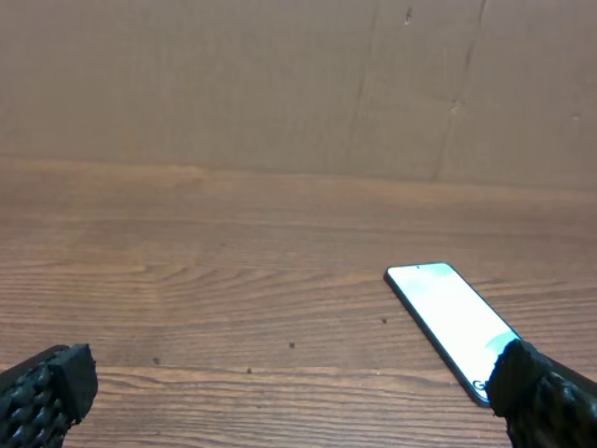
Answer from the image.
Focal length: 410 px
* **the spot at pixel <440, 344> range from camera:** 333mm
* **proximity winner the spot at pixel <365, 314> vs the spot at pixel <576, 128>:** the spot at pixel <365, 314>
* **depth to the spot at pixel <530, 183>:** 679mm
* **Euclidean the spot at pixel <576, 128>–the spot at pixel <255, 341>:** 612mm
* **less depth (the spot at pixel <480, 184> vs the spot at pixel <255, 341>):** the spot at pixel <255, 341>
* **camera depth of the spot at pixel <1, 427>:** 61mm
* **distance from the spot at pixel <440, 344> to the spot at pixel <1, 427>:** 323mm
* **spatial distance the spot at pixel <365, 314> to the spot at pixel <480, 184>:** 407mm
